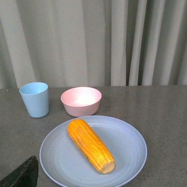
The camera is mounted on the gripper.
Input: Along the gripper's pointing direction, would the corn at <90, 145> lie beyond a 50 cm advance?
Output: No
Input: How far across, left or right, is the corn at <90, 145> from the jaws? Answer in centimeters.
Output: Something like 3.0 cm left.
